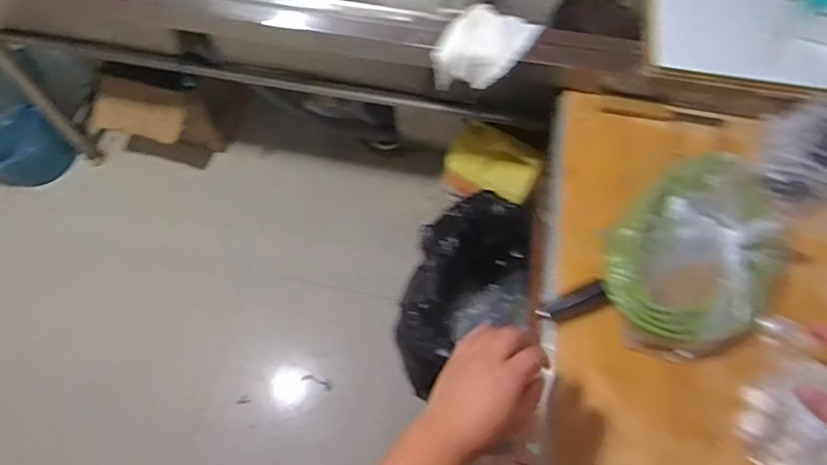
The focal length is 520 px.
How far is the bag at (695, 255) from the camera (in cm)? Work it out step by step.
Edge pixels: (699, 155), (698, 357)
Real span ≈ 24.8 cm
Apparent span = √((699 − 698)² + (357 − 155)²) = 202 px
Depth = focal length × real span ÷ apparent span = 520 × 24.8 ÷ 202 = 63.8 cm
